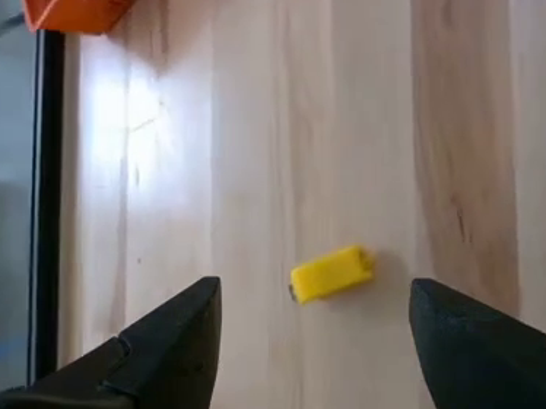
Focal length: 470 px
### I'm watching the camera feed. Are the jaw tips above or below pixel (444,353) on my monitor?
Above

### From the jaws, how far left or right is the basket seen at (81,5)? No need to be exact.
Left by 15 centimeters

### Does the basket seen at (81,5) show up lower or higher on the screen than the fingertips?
Higher

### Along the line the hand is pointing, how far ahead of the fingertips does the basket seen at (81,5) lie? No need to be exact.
Roughly 28 centimeters

